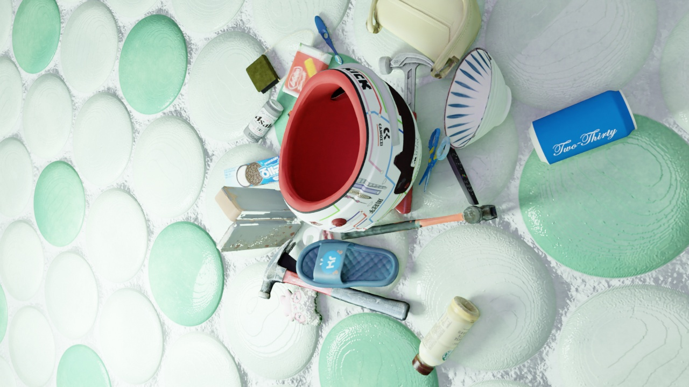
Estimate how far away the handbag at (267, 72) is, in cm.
113.0
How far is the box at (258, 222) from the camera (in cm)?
104.2
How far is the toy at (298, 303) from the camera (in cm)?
109.7
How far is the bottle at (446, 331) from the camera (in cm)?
92.9
